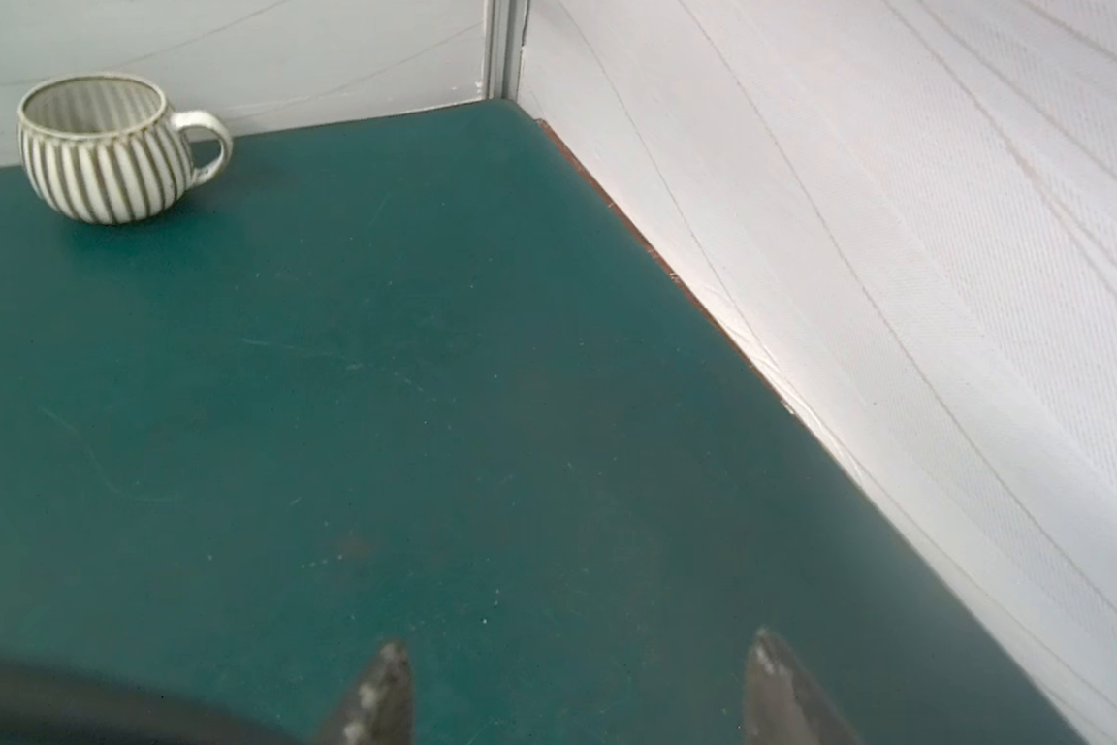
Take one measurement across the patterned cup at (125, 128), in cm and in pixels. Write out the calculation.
Real size ≈ 11.1 cm
Edge pixels: (125, 76), (125, 222)
Size in pixels = 222 - 76 = 146 px
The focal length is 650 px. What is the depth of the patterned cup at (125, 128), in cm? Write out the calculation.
Distance = focal length · real size / size in pixels = 650 · 11.1 / 146 = 49.4 cm
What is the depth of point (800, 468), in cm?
46.2
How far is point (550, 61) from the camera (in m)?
0.697
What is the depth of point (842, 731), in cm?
7.4
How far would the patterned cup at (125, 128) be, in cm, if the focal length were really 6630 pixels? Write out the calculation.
Distance = focal length · real size / size in pixels = 6630 · 11.1 / 146 = 504.1 cm
